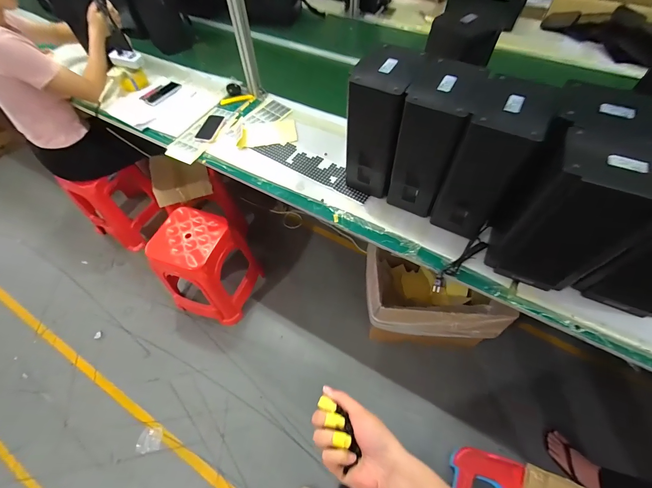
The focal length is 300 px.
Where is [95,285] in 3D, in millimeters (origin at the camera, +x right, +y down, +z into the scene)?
(-1263, 226, 1668)

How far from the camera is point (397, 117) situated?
70.7 cm

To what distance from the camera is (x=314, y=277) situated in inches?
64.42

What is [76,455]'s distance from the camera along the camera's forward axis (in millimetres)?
1236

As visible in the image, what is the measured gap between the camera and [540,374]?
4.133 ft

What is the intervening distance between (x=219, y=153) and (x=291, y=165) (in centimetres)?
27.1

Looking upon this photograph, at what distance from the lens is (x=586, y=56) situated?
1287mm

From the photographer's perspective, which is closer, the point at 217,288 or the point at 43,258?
the point at 217,288

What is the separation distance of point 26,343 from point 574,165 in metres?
2.26

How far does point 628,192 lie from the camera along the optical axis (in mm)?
496

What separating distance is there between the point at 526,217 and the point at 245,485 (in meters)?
1.34

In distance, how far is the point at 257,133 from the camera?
3.659 feet

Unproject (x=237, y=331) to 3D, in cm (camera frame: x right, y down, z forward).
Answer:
(-43.8, 43.3, 149.4)

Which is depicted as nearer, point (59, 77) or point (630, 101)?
point (630, 101)

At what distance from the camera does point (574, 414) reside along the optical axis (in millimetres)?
1170

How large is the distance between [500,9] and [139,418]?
8.419 feet

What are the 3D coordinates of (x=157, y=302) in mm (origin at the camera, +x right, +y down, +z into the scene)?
(-895, 311, 1612)

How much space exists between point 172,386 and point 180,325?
11.21 inches

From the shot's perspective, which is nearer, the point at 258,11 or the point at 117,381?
the point at 117,381

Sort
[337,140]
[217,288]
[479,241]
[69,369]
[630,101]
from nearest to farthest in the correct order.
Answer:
[630,101], [479,241], [337,140], [217,288], [69,369]

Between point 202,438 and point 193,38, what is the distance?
1871 millimetres

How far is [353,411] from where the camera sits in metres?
0.36

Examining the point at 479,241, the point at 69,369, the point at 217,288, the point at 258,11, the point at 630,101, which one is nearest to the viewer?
the point at 630,101
